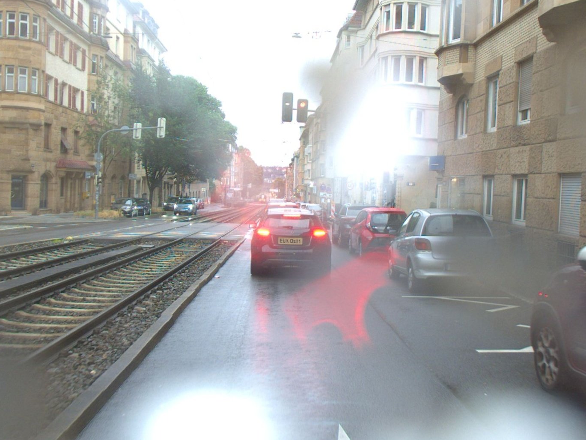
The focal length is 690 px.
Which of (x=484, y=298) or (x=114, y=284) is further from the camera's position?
(x=114, y=284)

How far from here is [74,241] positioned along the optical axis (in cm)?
2302

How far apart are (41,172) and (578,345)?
151 feet

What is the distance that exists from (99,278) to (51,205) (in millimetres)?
38582

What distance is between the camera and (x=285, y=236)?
1454 cm

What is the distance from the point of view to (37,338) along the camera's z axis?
7975mm

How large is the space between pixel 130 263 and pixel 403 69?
3106cm

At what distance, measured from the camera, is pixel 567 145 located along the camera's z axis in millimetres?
16688

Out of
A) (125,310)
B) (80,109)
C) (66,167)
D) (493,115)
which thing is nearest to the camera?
(125,310)

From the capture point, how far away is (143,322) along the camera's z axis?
852 cm

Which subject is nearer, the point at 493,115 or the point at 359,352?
the point at 359,352

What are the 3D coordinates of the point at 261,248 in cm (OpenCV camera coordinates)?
(-67, 58, 1460)

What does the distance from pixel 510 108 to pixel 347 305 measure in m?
12.5

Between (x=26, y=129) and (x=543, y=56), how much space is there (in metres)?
35.5

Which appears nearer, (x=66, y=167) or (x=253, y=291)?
(x=253, y=291)

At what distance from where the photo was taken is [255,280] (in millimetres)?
14183

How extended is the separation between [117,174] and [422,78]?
3580 centimetres

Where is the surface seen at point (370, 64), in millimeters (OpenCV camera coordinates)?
(6141, -11770, 54824)

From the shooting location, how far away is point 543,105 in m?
18.3

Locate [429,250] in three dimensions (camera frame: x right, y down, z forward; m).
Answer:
(2.47, 0.53, 12.43)

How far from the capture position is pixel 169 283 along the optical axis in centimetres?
1320

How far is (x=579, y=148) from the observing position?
16.1m

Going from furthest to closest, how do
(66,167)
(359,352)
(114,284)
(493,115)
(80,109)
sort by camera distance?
1. (80,109)
2. (66,167)
3. (493,115)
4. (114,284)
5. (359,352)
